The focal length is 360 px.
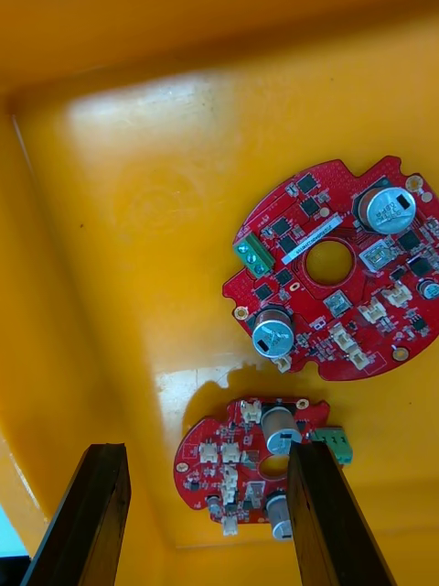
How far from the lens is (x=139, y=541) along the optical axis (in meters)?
0.200

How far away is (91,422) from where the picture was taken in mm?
166

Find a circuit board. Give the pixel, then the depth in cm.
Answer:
(259, 473), 18.8 cm

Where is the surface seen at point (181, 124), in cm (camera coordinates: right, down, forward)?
(-1.1, -6.2, 13.8)

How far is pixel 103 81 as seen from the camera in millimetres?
134

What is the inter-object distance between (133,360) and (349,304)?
0.104 m

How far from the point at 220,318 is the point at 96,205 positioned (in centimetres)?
7.4

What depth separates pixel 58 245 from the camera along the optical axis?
0.519ft

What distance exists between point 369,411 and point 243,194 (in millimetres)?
125

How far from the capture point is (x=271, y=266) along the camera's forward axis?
14.0 centimetres

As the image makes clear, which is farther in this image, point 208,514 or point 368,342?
point 208,514

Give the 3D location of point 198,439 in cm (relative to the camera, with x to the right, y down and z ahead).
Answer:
(-0.6, 7.6, 17.6)

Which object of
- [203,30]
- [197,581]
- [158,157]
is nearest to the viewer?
[203,30]

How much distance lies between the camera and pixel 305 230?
0.474ft

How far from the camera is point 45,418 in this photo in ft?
0.454

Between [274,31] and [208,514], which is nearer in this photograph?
[274,31]

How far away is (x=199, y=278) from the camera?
0.525 ft

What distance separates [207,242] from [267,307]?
0.124ft
